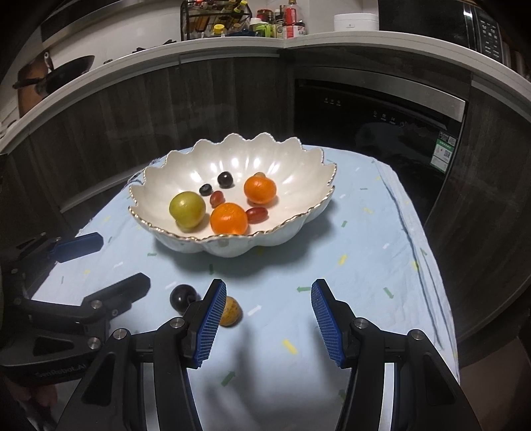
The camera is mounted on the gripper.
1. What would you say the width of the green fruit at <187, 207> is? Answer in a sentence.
The green fruit at <187, 207> is approximately 1.7 inches in width.
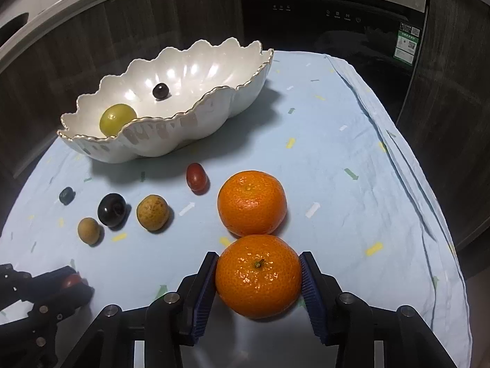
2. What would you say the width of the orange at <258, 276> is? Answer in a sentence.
The orange at <258, 276> is approximately 1.6 inches in width.
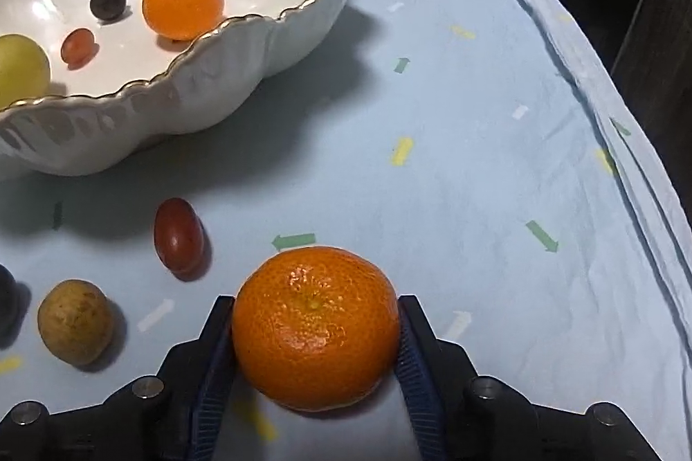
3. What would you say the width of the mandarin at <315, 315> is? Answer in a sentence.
The mandarin at <315, 315> is approximately 1.6 inches in width.
